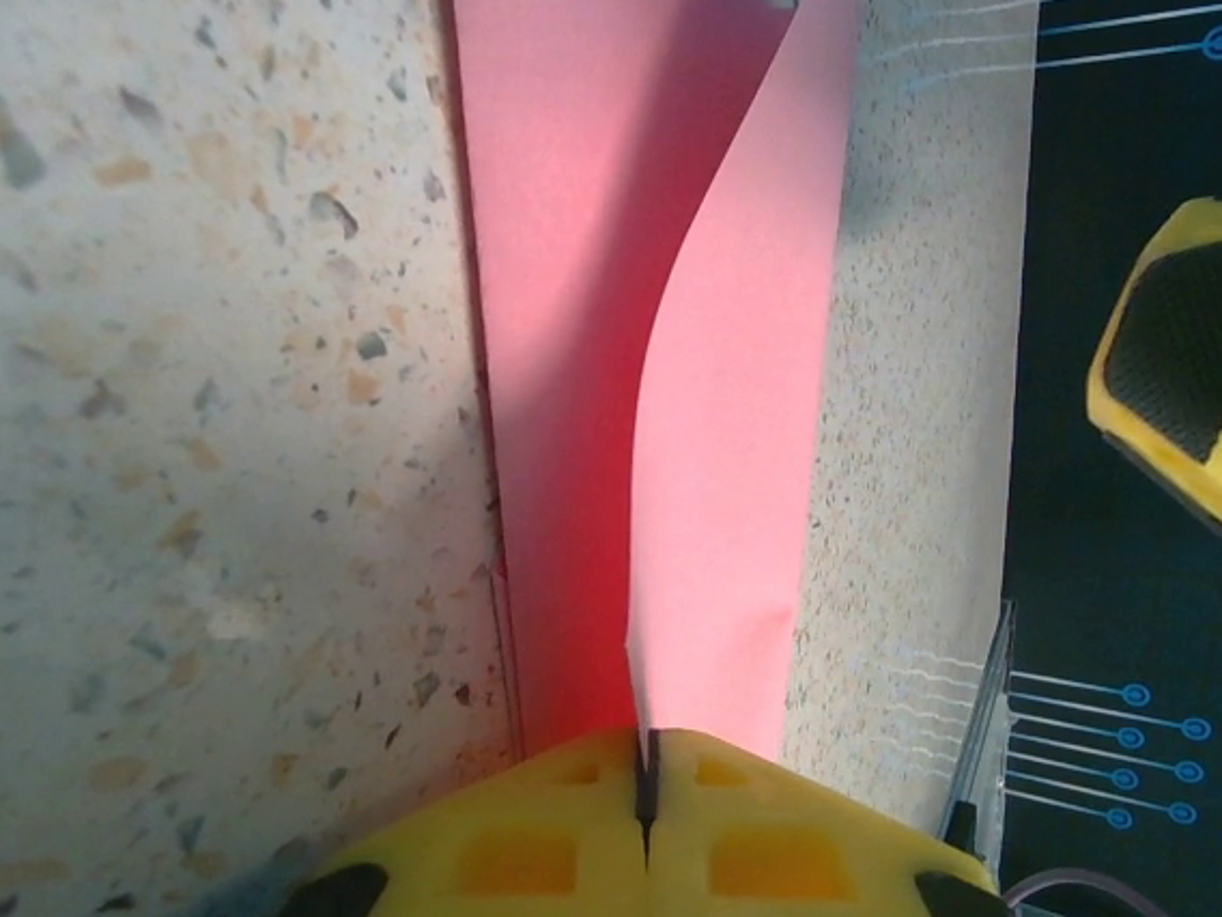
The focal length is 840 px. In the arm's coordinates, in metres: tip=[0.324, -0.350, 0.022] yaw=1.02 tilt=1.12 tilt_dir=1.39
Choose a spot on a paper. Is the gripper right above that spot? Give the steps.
Paper: at (594, 319)
Where the gripper would land: (572, 755)
Gap right in the image ≈ 0.003 m
Gap up in the image ≈ 0.050 m
Image right, in the arm's axes = (cos(yaw), sin(yaw)) = (cos(1.02), sin(1.02)) = (0.523, 0.852)
Image up, in the arm's axes = (-sin(yaw), cos(yaw)) = (-0.852, 0.523)
Move = gap right × image right + gap up × image up = 0.003 × (0.523, 0.852) + 0.050 × (-0.852, 0.523) = (-0.041, 0.029) m
Goal = tip + move = (0.324, -0.350) + (-0.041, 0.029) = (0.283, -0.321) m
Distance to move = √((-0.041)² + 0.029²) = 0.050 m
Lined up (within 0.02 m)? 0.050 ≥ 0.02, so no
